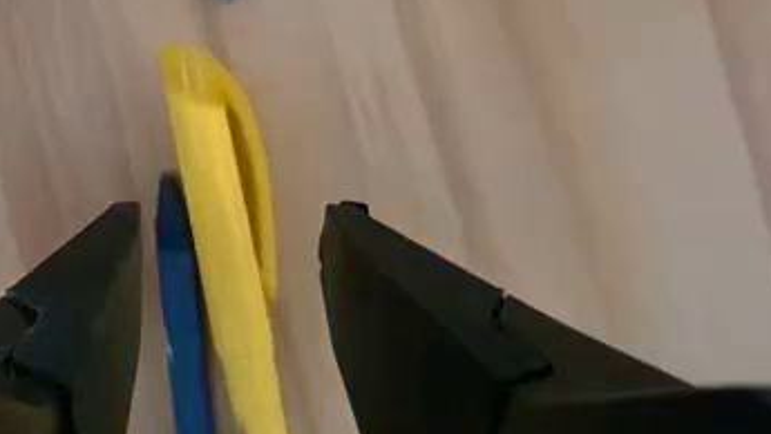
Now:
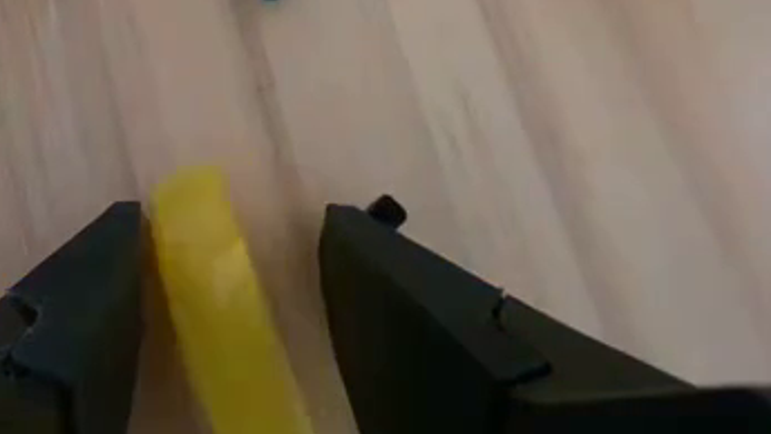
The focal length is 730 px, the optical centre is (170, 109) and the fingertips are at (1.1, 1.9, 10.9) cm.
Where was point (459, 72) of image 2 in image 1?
[375, 58]
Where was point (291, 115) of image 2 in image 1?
[244, 90]
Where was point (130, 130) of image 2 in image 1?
[120, 101]
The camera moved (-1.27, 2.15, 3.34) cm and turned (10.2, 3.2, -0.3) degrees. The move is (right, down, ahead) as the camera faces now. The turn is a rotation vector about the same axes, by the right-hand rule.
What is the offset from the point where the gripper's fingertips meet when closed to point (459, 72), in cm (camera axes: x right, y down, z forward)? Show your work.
Match in image 1: (375, 58)
Lens distortion: small
Corrected for the turn = (375, 58) rotated by (-10.2, -3.2, 0.3) degrees = (332, 189)
Parallax in x = 332 - 459 = -127 px
Pixels from centre = 332 - 170 = 162 px
Depth = (focal length * move right - pixels from centre * move ahead) / parallax = (730 * (-1.27) - 162 * 3.34) / (-127) = (-927.1 - 541.08) / (-127) = -1468.18 / (-127) = 11.6 cm
Right of the camera = (x - centre x) * depth / focal length = (459 - 170) * 11.6 / 730 = 4.6 cm
Down from the camera = (y - centre y) * depth / focal length = (72 - 109) * 11.6 / 730 = -0.6 cm
Offset = (right, down, depth) - fingertips = (4.6, -0.6, 11.6) - (1.1, 1.9, 10.9) = (3.5, -2.5, 0.7) cm
Between the fingers? no
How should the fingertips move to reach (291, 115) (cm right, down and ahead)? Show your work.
Match in image 1: (244, 90)
Lens distortion: small
Corrected for the turn = (244, 90) rotated by (-10.2, -3.2, 0.3) degrees = (203, 221)
Parallax in y = 221 - 115 = 106 px
Pixels from centre = 221 - 109 = 112 px
Depth = (focal length * move down - pixels from centre * move ahead) / parallax = (730 * 2.15 - 112 * 3.34) / 106 = (1569.5 - 374.08) / 106 = 1195.42 / 106 = 11.3 cm
Right of the camera = (x - centre x) * depth / focal length = (291 - 170) * 11.3 / 730 = 1.9 cm
Down from the camera = (y - centre y) * depth / focal length = (115 - 109) * 11.3 / 730 = 0.1 cm
Offset = (right, down, depth) - fingertips = (1.9, 0.1, 11.3) - (1.1, 1.9, 10.9) = (0.8, -1.8, 0.4) cm
Between the fingers? maybe
